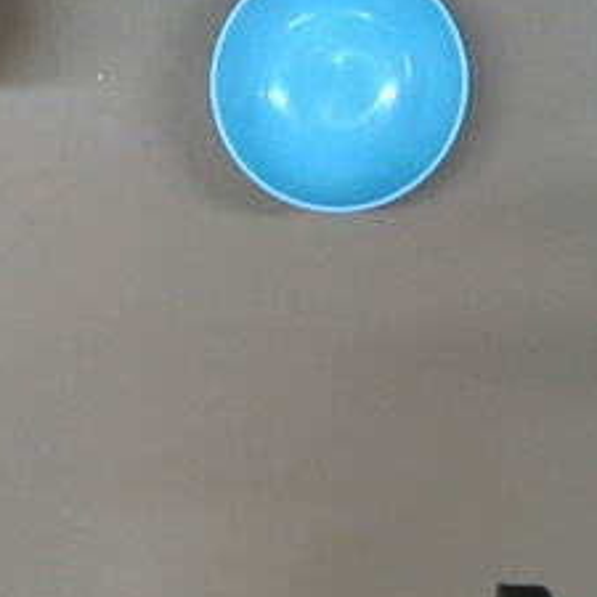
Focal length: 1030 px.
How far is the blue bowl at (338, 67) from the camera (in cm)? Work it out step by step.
True span ≈ 14.0 cm
Edge pixels: (210, 82), (468, 82)
Span in pixels = 468 - 210 = 258 px
Depth = focal length · true span / span in pixels = 1030 · 14.0 / 258 = 55.9 cm
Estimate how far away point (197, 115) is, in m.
0.60
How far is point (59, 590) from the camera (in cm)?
65.2
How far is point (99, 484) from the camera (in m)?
0.64
